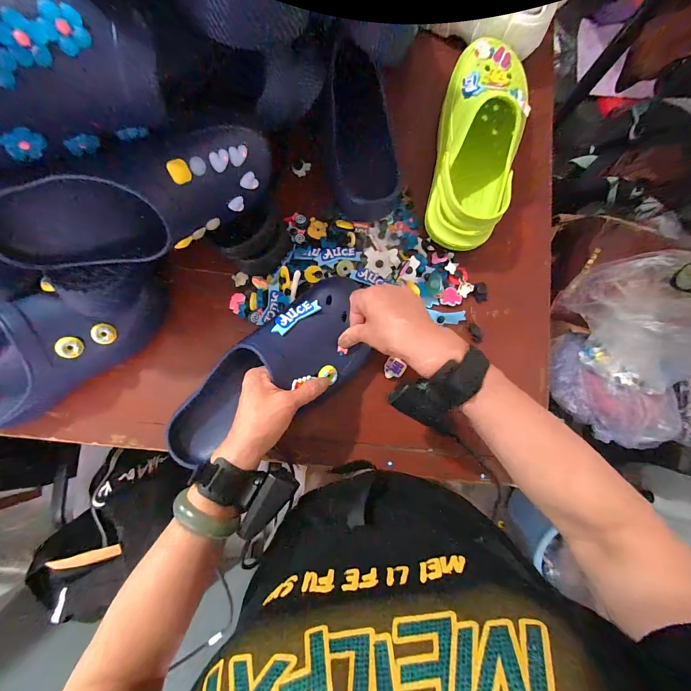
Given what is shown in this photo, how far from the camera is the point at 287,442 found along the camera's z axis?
0.419 m

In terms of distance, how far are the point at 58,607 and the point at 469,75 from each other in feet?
3.485

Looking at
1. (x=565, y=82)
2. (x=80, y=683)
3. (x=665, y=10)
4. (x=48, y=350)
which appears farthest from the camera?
(x=565, y=82)

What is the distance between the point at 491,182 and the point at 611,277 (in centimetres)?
45.5

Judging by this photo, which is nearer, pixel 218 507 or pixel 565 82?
pixel 218 507

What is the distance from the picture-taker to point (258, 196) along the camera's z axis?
1.208ft

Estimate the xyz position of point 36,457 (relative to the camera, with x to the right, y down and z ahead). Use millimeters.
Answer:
(-942, 342, 963)

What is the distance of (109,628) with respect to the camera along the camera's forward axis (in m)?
0.258

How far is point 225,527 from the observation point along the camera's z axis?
308mm

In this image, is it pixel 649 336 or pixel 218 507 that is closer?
pixel 218 507

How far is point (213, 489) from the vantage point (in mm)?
301

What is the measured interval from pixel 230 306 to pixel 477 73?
44.3cm

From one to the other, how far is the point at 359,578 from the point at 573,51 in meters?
1.832

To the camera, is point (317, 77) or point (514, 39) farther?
point (514, 39)

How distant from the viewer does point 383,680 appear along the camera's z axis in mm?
155

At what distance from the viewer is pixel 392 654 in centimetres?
16.4

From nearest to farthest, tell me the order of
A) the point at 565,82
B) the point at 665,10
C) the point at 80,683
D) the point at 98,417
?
the point at 80,683 → the point at 98,417 → the point at 665,10 → the point at 565,82

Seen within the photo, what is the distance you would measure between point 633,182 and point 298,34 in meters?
1.064

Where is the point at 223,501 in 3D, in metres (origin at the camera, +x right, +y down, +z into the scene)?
(-0.118, 0.152, 0.306)

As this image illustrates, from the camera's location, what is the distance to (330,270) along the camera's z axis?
0.436m

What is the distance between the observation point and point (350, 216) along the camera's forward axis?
43.6 cm

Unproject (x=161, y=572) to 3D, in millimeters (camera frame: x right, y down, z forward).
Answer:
(-162, 200, 278)
